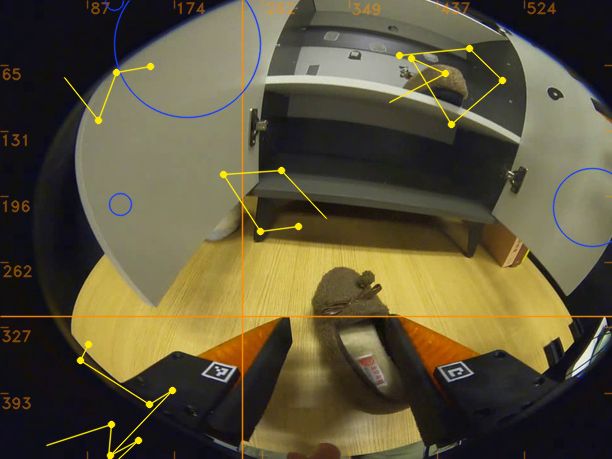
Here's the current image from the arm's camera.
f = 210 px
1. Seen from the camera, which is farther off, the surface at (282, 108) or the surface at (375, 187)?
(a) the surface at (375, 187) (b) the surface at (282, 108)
b
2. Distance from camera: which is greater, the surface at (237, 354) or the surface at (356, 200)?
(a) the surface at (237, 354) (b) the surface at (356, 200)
b
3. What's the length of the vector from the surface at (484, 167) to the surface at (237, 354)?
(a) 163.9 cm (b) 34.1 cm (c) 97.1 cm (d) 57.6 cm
d
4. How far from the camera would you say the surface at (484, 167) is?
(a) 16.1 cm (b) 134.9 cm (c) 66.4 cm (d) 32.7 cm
d
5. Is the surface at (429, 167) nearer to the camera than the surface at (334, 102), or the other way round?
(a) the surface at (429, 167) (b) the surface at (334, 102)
b
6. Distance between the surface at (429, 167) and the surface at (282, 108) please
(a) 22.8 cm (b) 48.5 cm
b
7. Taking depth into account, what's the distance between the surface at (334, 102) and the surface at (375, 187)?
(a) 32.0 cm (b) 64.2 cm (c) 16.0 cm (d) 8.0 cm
a
